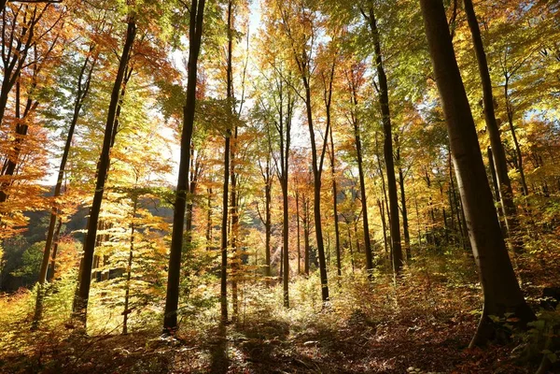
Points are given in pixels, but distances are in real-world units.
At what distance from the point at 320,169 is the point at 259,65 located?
7.11 metres

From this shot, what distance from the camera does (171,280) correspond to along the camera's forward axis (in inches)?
258

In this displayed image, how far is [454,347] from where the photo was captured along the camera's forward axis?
14.5 feet

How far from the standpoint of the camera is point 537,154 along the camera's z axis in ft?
79.4

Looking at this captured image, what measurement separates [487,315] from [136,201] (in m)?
10.6

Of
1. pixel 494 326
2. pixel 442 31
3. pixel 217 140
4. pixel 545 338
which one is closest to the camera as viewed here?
pixel 545 338

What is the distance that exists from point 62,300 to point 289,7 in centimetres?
1585

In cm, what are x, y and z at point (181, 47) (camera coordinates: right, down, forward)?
(-312, -442, 841)

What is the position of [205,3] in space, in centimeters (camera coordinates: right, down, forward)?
(-241, -596, 864)

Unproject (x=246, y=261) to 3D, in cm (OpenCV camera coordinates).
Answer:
(-616, 1378, 4938)

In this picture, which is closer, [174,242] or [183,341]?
[183,341]

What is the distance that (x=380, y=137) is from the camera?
16.2 meters

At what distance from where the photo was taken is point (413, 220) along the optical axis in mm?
25453

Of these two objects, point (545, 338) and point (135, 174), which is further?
point (135, 174)

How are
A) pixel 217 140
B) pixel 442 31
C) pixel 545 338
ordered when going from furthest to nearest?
pixel 217 140
pixel 442 31
pixel 545 338

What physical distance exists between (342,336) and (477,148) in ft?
18.2

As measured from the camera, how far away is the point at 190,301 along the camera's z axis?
770 centimetres

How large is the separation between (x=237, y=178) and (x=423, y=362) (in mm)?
15302

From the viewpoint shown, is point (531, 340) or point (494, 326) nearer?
point (531, 340)

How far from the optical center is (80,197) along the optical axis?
10.3 metres

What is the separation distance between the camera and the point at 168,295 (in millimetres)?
6445

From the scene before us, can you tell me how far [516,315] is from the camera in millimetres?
3709

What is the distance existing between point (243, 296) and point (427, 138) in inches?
456
